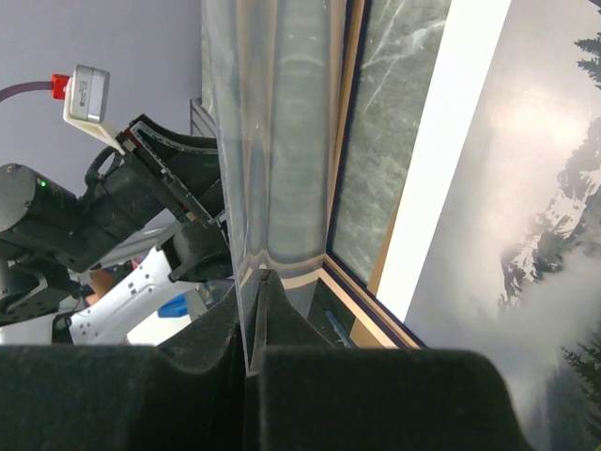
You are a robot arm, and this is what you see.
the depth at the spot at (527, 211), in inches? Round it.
10 inches
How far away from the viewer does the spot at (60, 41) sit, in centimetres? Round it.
53 centimetres
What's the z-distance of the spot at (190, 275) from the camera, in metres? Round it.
0.49 metres
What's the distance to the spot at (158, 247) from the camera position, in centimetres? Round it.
50 centimetres
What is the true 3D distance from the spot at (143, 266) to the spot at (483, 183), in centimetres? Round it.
40 centimetres
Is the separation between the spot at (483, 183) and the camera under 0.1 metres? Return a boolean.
False
